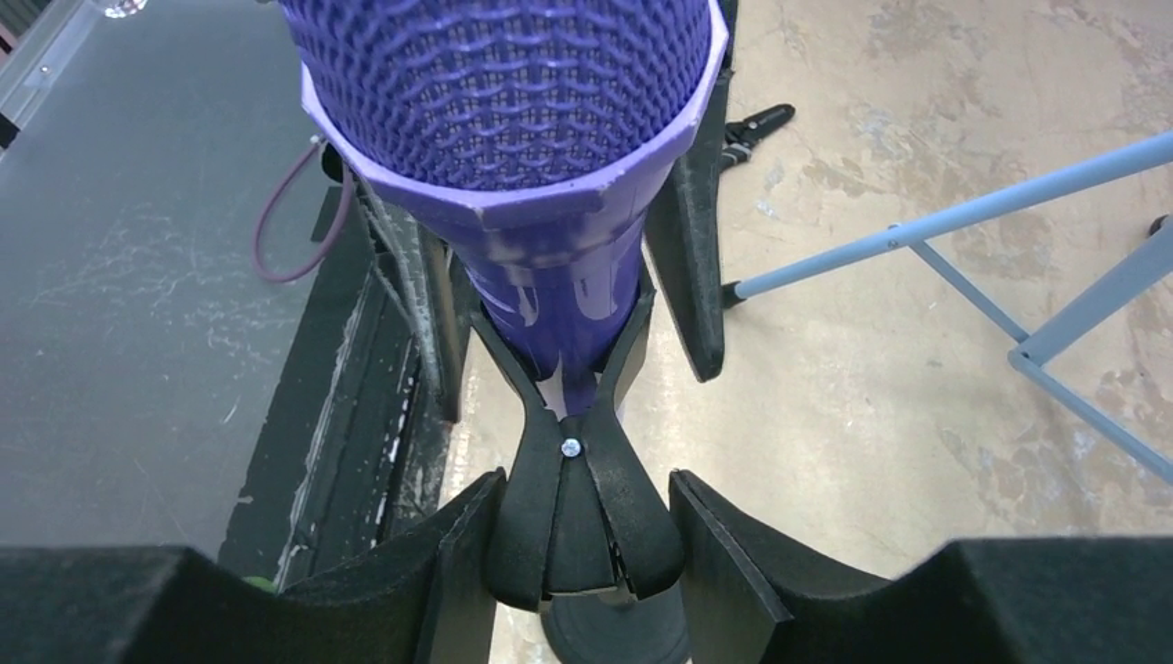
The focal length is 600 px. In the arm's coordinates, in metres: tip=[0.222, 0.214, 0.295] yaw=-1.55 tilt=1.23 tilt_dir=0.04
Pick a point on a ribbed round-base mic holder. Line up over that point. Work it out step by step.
Ribbed round-base mic holder: pixel (609, 628)
Spot straight below the gripper: (587, 487)
Gap right in the image ≈ -0.007 m (as if seen from straight overhead; perspective puts the point's pixel right of the landing spot)
Gap up in the image ≈ -0.019 m
Image right, in the arm's axes = (cos(yaw), sin(yaw)) = (cos(-1.55), sin(-1.55)) = (0.021, -1.000)
Image up, in the arm's axes = (-sin(yaw), cos(yaw)) = (1.000, 0.021)
Move = gap right × image right + gap up × image up = -0.007 × (0.021, -1.000) + (-0.019) × (1.000, 0.021) = (-0.019, 0.007) m
Target = tip + move = (0.222, 0.214) + (-0.019, 0.007) = (0.203, 0.221) m
Length of the move = √((-0.019)² + 0.007²) = 0.02025 m
Lined up before the move (within 0.02 m)? 0.02025 ≥ 0.02, so no
